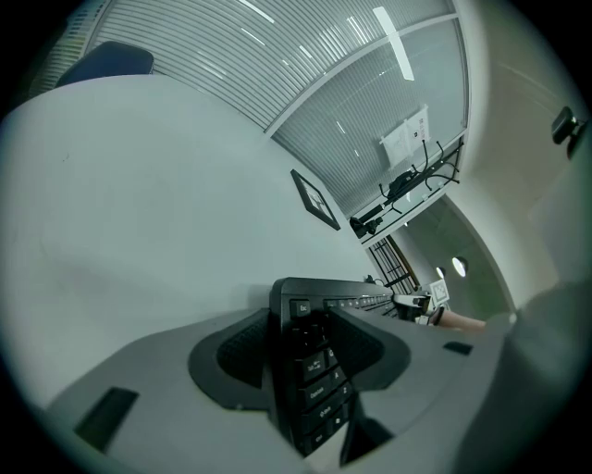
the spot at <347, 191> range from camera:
1072 millimetres
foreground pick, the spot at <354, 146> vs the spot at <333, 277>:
the spot at <333, 277>
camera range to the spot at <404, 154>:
837 millimetres
